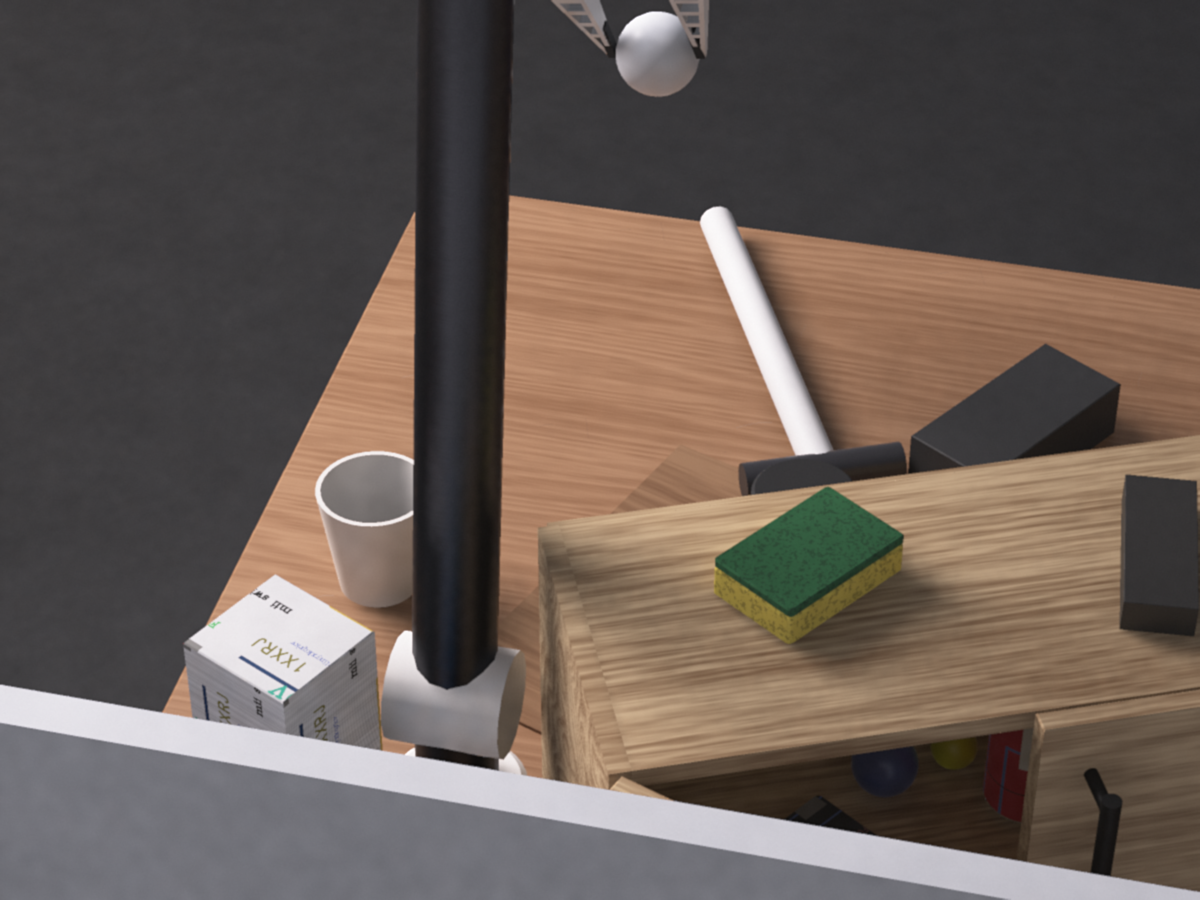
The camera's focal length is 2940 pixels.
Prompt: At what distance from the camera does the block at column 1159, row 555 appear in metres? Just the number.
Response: 1.58

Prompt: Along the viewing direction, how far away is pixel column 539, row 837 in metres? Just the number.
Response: 1.13

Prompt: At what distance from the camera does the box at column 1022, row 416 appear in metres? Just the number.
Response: 1.98

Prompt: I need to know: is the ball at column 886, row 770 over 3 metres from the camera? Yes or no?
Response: no

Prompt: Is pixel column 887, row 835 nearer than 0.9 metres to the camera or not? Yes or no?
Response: no

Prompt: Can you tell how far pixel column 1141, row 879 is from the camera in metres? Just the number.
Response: 1.60

